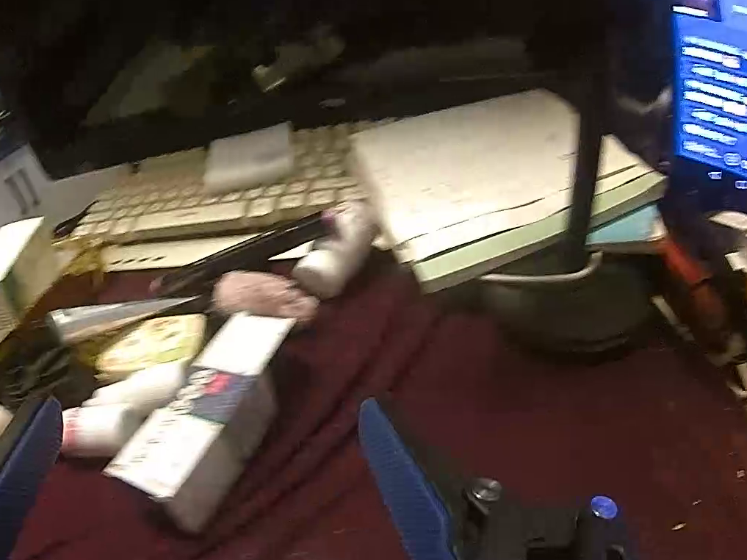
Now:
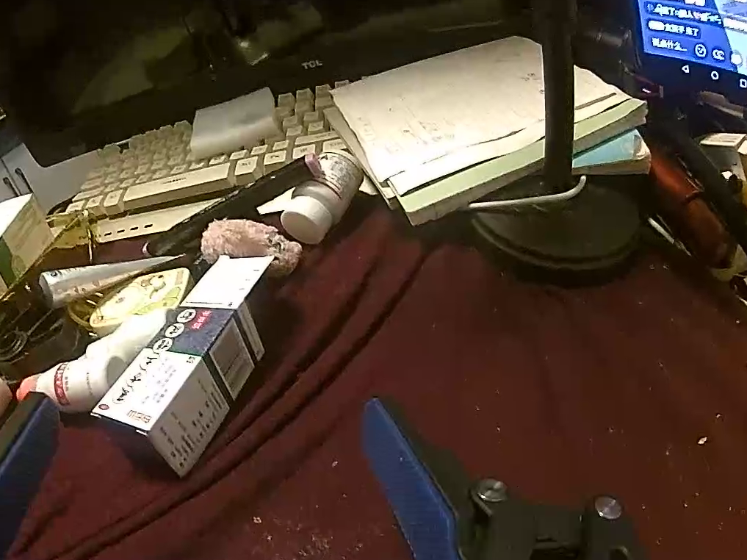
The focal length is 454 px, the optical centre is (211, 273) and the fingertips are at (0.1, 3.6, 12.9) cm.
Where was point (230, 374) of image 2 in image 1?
[245, 436]
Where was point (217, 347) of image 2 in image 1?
[234, 415]
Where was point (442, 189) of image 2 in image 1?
[460, 258]
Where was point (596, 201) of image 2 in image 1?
[606, 280]
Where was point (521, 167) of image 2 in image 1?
[538, 240]
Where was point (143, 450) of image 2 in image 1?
[159, 512]
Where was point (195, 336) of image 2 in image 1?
[213, 401]
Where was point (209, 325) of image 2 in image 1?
[228, 390]
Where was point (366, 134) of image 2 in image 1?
[387, 189]
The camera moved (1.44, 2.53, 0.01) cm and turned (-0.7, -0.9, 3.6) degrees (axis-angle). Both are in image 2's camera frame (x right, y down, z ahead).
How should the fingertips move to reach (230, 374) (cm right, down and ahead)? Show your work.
Same point in image 1: (245, 436)
Lens distortion: too large to triangulate
Depth by eye ≈ 19.3 cm
Right of the camera = (x - centre x) · depth / focal length = (230 - 211) · 19.3 / 454 = 0.8 cm
Down from the camera = (y - centre y) · depth / focal length = (374 - 273) · 19.3 / 454 = 4.3 cm
From the fingertips = (right, down, depth) - fingertips = (0.8, 4.3, 19.3) - (0.1, 3.6, 12.9) = (0.7, 0.7, 6.4) cm
Between the fingers? no
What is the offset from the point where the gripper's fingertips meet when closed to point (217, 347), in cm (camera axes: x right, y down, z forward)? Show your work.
Same point in image 1: (234, 415)
Lens distortion: small
With the camera's turn undone = (234, 415) rotated by (0.7, 0.9, -3.6) degrees = (250, 407)
Disparity in y = 407 - 347 = 60 px
Pixels from centre = 407 - 273 = 134 px
Depth = (focal length · move down - pixels from centre · move ahead) / disparity = (454 · 2.53 - 134 · 0.01) / 60 = (1148.62 - 1.34) / 60 = 1147.28 / 60 = 19.1 cm
Right of the camera = (x - centre x) · depth / focal length = (217 - 211) · 19.1 / 454 = 0.3 cm
Down from the camera = (y - centre y) · depth / focal length = (347 - 273) · 19.1 / 454 = 3.1 cm
From the fingertips = (right, down, depth) - fingertips = (0.3, 3.1, 19.1) - (0.1, 3.6, 12.9) = (0.2, -0.5, 6.2) cm
Between the fingers? no
